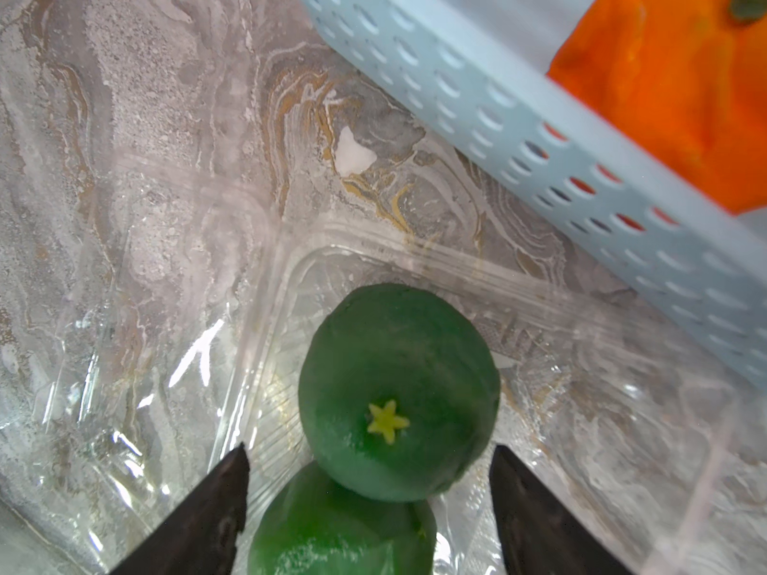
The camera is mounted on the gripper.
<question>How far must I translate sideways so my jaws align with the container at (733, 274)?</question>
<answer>Right by 78 millimetres.</answer>
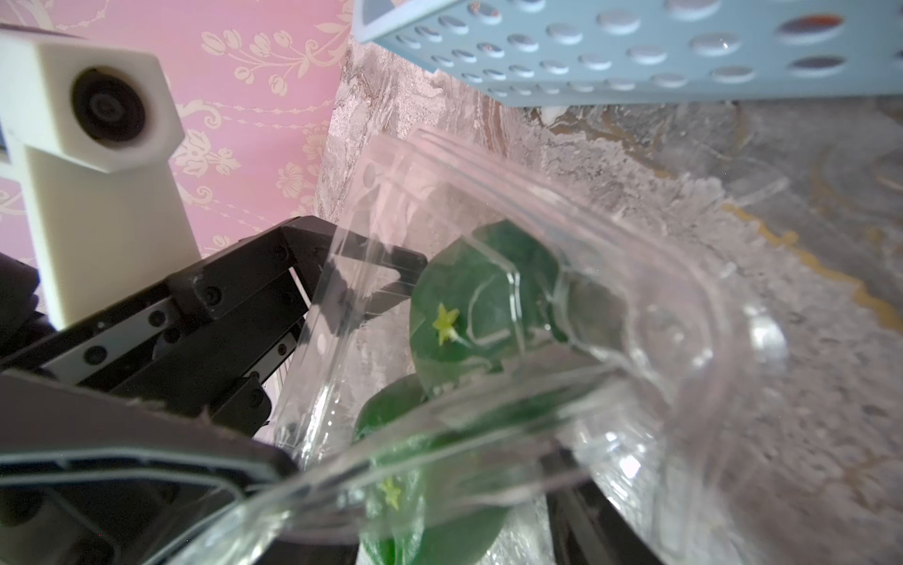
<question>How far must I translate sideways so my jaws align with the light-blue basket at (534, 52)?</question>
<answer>Right by 25 millimetres.</answer>
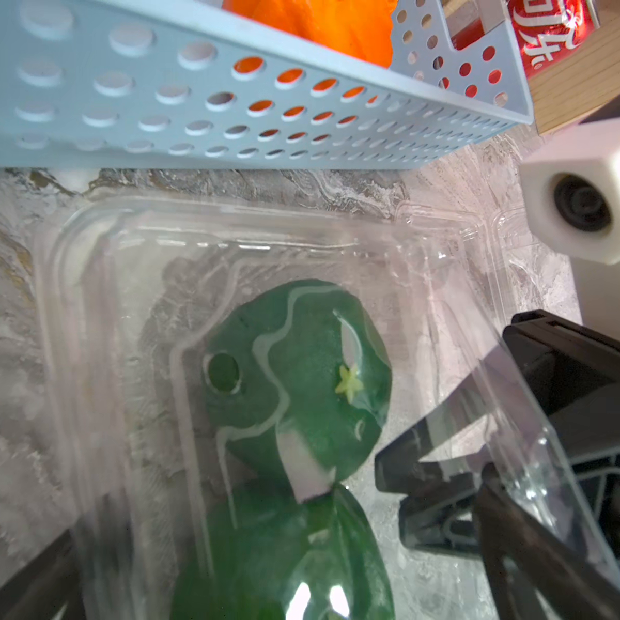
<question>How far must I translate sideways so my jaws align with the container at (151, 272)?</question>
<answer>Left by 61 millimetres.</answer>
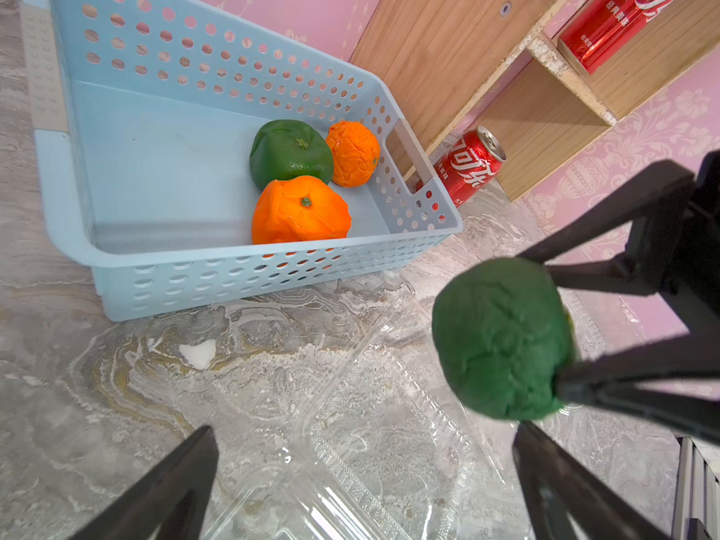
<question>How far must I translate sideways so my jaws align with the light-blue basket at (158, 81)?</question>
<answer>Left by 178 millimetres.</answer>
